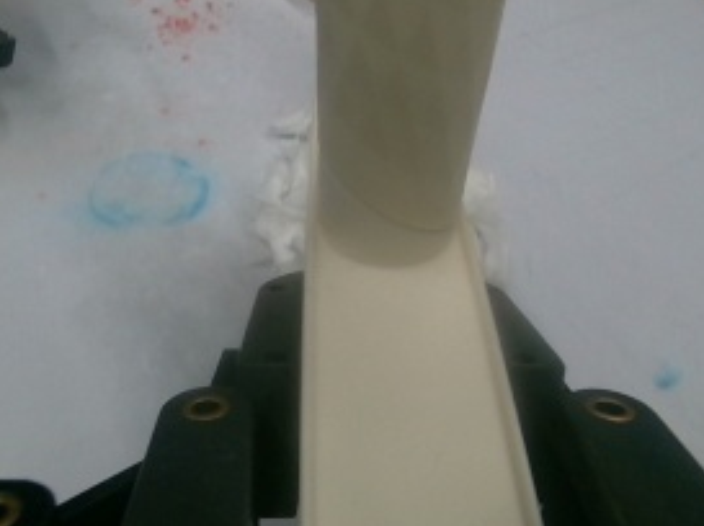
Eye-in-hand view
> Does the blue stain at x=153, y=189 fit in 9 cm of space side to side? Reply YES or NO.
YES
> Camera distance of the blue stain at x=153, y=189?
approx. 23.3 cm
